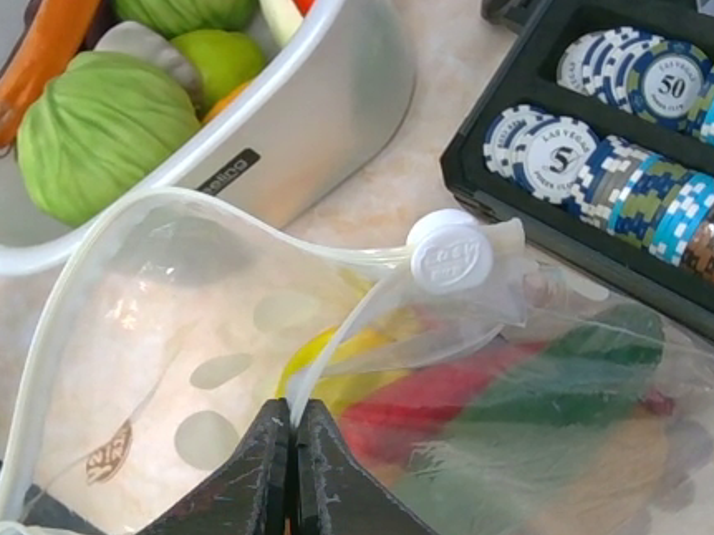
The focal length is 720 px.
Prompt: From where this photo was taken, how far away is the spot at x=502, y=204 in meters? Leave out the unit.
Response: 0.349

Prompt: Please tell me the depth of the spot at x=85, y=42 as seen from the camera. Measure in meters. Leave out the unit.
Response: 0.425

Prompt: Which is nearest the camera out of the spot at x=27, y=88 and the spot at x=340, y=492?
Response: spot at x=340, y=492

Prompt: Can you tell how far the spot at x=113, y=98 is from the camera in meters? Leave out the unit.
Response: 0.349

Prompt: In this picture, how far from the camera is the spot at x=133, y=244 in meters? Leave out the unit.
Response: 0.216

